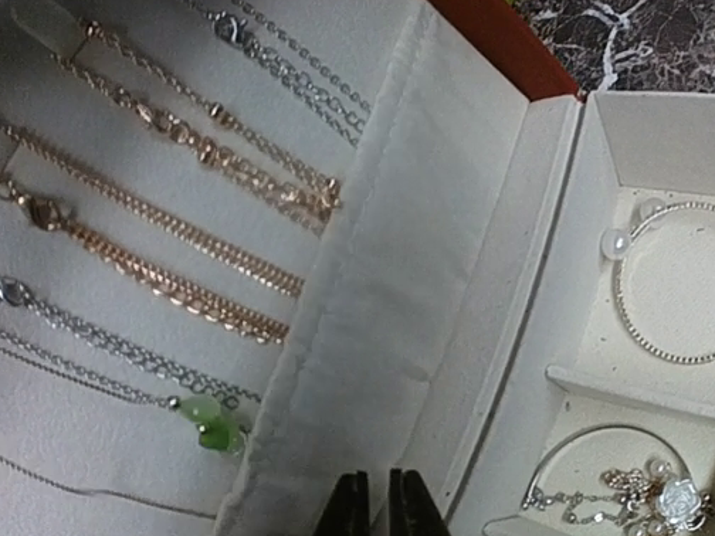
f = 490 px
If the camera image were mistakenly flipped horizontally, would the pearl seen at (614,238) appear to the left or right of the gripper?
Options: left | right
left
Within the frame, could more equal-width items be lined up side by side to the left of the pearl seen at (614,238) than to its right?
Options: no | yes
yes
